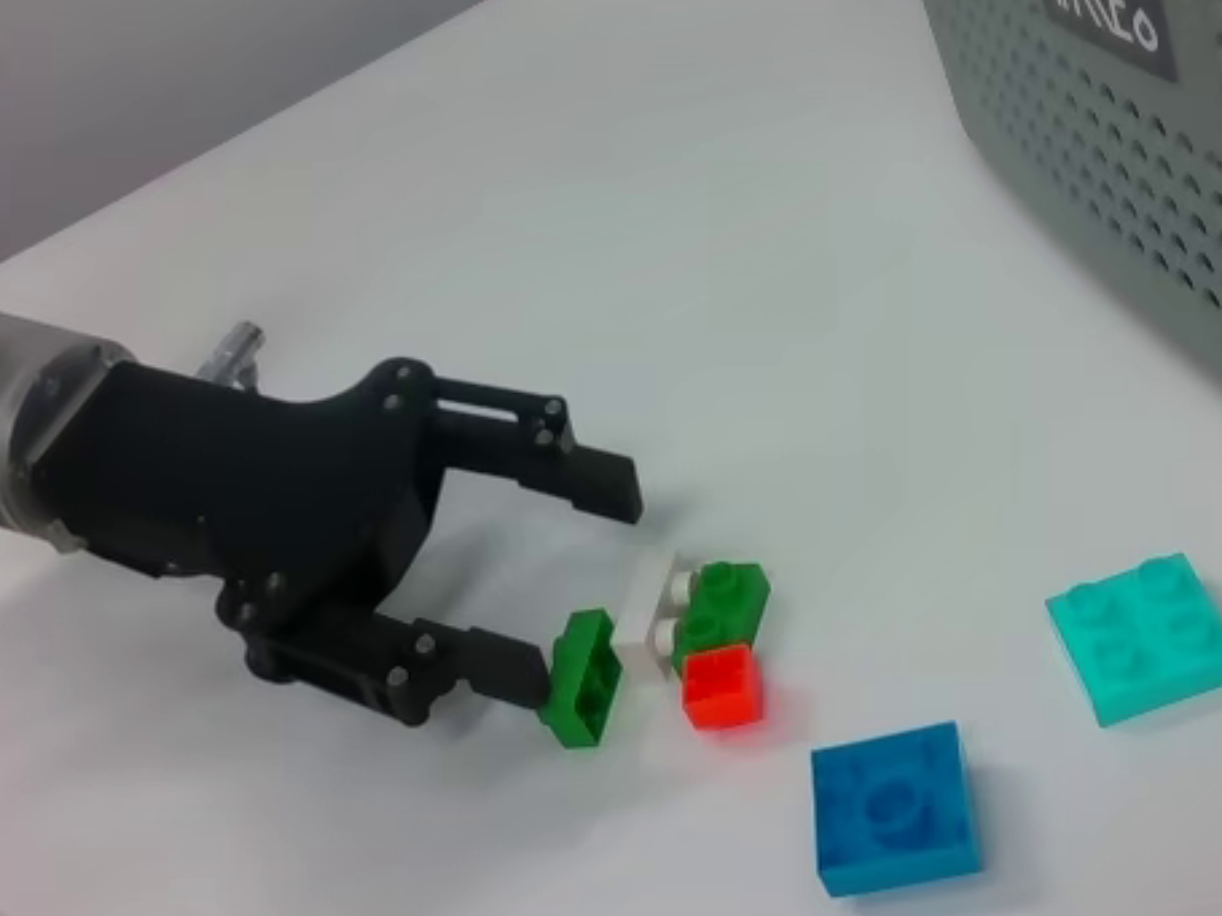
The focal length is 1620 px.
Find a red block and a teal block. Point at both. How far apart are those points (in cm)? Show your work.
Red block: at (723, 683), depth: about 37.9 cm
Teal block: at (1148, 637), depth: about 34.6 cm
Offset in the image plane: about 9.0 cm
Depth offset = 37.9 - 34.6 = 3.3 cm
Distance = sqrt(offset in the image plane^2 + depth offset^2) = sqrt(9.0^2 + 3.3^2) = 9.6 cm
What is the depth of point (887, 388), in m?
0.456
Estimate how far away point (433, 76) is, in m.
0.739
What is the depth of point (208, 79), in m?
0.834
